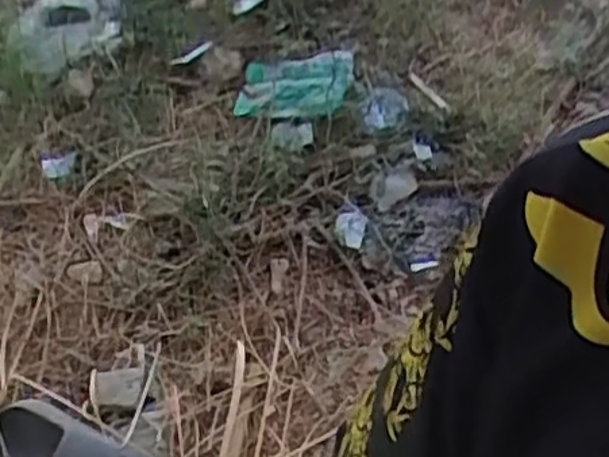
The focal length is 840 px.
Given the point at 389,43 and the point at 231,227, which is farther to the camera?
the point at 389,43

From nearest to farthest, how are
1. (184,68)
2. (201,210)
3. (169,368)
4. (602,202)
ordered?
(602,202)
(169,368)
(201,210)
(184,68)

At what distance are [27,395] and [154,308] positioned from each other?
0.175 metres

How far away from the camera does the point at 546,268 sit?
23.9 centimetres

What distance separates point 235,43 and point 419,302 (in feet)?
1.492

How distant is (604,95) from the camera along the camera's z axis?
108.0 cm

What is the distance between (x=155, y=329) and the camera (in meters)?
0.988

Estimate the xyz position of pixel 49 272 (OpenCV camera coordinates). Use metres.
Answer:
(-0.327, 0.056, 1.069)

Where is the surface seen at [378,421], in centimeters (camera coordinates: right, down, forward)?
(3.0, 7.9, 34.3)

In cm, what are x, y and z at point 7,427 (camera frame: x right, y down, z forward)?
(-32.7, 21.9, 91.5)

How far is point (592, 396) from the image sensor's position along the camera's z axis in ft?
0.763

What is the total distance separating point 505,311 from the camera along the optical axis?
0.250 m

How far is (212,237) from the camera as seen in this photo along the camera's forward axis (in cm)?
104.0

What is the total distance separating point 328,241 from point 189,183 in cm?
19.6

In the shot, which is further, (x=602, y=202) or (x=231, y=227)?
(x=231, y=227)

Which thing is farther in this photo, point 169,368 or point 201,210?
point 201,210

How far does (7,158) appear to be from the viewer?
3.841ft

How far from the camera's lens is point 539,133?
107.4 cm

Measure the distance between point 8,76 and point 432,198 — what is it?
681 mm

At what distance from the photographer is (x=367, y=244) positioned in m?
1.025

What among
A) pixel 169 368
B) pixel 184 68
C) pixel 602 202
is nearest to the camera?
pixel 602 202

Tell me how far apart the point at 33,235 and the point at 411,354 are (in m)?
0.869

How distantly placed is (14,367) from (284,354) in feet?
1.104
